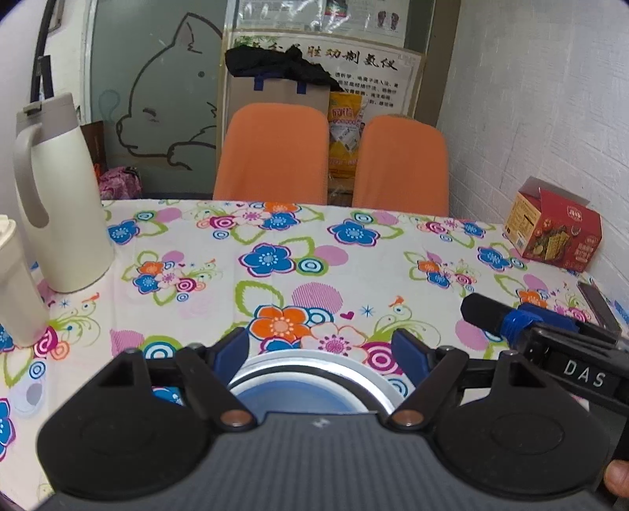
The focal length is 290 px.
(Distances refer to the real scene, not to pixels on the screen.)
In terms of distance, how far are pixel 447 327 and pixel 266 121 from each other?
799 mm

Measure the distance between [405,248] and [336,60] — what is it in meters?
1.078

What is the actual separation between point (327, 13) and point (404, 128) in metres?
0.684

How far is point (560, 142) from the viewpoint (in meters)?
0.569

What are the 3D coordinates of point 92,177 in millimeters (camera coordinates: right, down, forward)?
(-299, -108, 276)

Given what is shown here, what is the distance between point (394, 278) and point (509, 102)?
2.846 ft

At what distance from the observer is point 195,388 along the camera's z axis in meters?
0.069

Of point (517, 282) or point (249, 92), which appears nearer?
point (517, 282)

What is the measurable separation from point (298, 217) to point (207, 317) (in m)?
0.265

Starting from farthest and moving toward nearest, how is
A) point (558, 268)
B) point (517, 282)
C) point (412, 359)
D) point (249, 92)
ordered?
1. point (249, 92)
2. point (558, 268)
3. point (517, 282)
4. point (412, 359)

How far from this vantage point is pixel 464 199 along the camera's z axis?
3.585 feet

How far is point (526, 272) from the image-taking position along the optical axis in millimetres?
471

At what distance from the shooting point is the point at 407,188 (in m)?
0.978

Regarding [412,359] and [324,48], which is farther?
[324,48]

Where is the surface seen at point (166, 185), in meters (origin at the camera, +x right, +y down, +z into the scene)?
(-0.866, -0.416, 1.392)

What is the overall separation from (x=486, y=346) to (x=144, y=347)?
394mm

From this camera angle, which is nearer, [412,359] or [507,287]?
[412,359]

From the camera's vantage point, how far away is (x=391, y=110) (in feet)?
4.122

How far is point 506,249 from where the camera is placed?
534mm

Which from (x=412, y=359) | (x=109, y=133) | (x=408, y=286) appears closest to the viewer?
(x=412, y=359)

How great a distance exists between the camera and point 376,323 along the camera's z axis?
332 millimetres

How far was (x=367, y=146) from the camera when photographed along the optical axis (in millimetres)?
914

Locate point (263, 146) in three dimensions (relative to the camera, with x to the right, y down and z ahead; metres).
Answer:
(-0.194, -0.363, 0.858)
